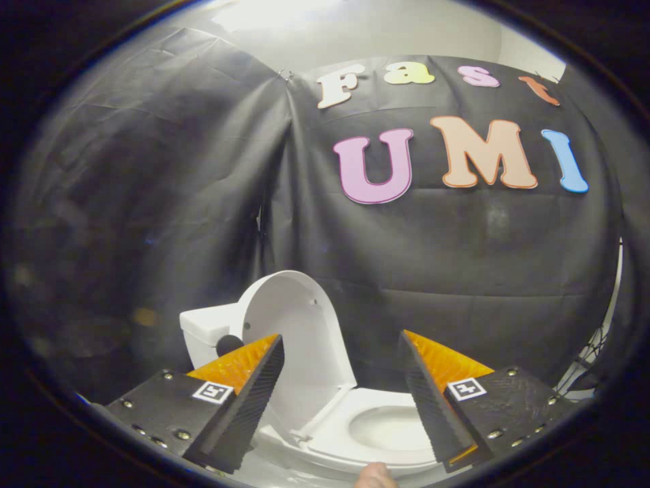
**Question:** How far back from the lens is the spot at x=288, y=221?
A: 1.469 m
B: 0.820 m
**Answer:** B

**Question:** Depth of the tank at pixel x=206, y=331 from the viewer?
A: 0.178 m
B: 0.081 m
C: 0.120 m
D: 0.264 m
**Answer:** D

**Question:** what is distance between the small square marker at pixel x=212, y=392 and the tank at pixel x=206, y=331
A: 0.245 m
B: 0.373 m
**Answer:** A

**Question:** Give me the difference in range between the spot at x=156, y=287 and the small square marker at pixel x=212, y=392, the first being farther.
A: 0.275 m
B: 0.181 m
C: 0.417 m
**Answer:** C

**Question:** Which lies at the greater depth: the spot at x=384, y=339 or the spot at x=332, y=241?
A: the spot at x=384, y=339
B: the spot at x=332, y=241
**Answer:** B

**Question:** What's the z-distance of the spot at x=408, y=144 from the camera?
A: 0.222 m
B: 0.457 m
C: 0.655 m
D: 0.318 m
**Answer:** C

